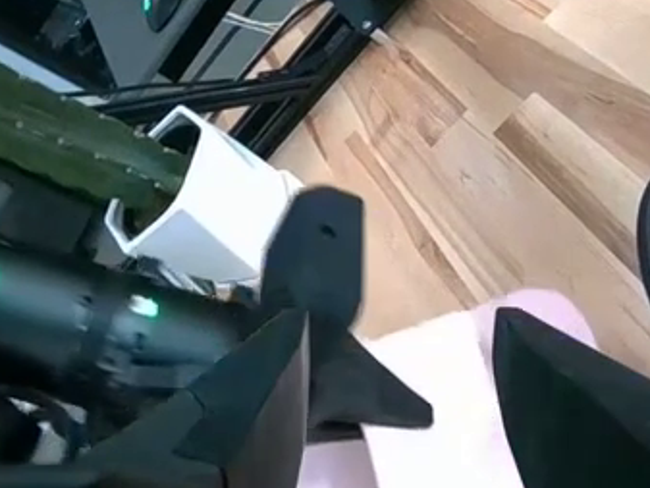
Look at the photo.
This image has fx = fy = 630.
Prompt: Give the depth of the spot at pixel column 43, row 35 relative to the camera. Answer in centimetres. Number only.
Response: 331

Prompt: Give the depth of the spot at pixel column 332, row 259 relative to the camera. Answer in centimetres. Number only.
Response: 23

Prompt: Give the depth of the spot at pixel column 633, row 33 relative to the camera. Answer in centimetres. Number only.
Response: 42

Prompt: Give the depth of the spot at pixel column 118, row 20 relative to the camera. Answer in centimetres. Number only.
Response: 105

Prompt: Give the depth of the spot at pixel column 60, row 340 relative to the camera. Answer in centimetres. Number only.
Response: 19

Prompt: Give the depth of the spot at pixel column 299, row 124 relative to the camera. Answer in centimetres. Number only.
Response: 68

